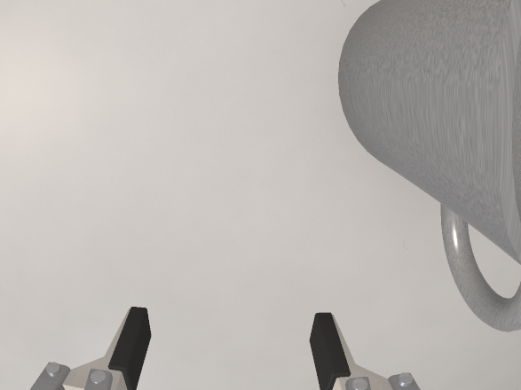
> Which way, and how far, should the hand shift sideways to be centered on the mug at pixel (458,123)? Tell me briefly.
0.037 m to the right.
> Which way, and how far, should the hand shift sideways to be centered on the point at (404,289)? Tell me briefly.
0.076 m to the right.
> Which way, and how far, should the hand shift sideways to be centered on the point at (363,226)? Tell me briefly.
0.050 m to the right.
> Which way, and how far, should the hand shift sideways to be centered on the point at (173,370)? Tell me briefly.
0.029 m to the left.
